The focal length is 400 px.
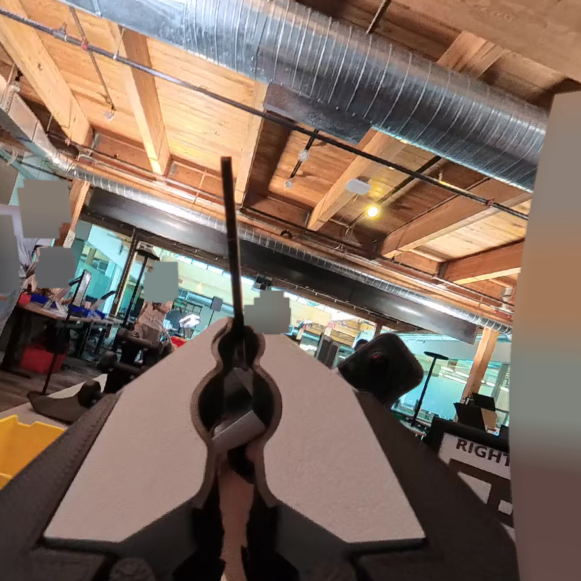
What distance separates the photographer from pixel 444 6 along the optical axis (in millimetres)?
2284

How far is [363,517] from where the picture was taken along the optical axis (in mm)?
64

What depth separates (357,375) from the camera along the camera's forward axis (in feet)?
0.974

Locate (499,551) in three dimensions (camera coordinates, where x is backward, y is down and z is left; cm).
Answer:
(-6.1, 4.2, -3.3)

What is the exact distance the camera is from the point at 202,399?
0.301ft

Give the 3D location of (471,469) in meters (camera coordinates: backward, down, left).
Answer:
(-0.735, 0.340, -0.330)

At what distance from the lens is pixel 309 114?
9.162ft

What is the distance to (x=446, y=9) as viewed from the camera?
2.287m

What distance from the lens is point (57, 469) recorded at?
6.7 centimetres

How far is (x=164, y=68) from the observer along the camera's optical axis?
171.09 inches

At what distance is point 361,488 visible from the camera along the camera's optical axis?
0.228ft

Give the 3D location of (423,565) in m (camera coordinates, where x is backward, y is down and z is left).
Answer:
(-0.057, 0.042, -0.020)
